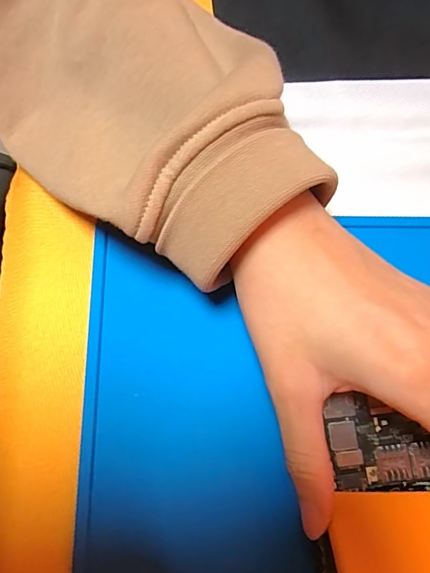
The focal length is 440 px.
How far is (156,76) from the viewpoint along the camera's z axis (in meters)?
0.175

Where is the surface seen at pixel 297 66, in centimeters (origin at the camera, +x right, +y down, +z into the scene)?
(4.5, -11.9, 23.6)

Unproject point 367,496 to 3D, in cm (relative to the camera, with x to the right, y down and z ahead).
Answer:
(6.3, 8.6, 17.8)

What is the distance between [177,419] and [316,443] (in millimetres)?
61

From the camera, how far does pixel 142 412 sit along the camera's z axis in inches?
7.63

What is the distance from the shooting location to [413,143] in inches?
8.96

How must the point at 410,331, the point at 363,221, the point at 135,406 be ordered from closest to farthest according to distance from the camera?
1. the point at 410,331
2. the point at 135,406
3. the point at 363,221

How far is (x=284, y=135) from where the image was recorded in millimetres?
171

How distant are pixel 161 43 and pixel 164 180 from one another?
0.061 metres

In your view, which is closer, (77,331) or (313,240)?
(313,240)

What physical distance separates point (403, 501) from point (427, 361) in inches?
2.60

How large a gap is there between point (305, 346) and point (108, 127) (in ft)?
0.399

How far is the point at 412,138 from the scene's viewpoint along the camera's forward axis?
0.228m

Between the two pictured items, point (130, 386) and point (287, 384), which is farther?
point (130, 386)

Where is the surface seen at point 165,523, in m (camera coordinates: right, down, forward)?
(-0.020, 0.099, 0.184)

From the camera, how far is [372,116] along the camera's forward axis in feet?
0.761

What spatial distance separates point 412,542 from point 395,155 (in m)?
0.178

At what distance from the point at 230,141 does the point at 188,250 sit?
43 millimetres

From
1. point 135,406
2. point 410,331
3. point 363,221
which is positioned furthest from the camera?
point 363,221

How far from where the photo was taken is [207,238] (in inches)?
6.31

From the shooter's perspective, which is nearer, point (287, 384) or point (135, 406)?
point (287, 384)

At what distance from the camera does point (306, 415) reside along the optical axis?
0.549 feet

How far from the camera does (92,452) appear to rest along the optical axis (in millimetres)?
188
